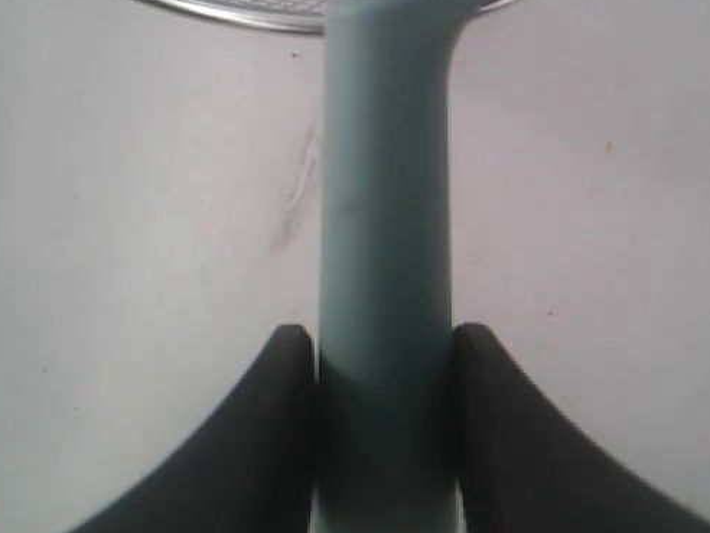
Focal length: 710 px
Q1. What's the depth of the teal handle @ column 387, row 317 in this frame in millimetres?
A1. 107

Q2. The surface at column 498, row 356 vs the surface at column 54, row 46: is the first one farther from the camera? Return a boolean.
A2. false

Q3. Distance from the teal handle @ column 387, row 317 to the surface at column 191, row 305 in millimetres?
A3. 204

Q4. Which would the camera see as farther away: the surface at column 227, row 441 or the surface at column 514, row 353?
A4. surface at column 514, row 353

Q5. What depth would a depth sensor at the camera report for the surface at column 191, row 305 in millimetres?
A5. 298

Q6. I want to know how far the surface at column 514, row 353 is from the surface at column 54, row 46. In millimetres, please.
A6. 226

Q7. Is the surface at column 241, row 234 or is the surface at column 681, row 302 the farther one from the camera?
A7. surface at column 241, row 234

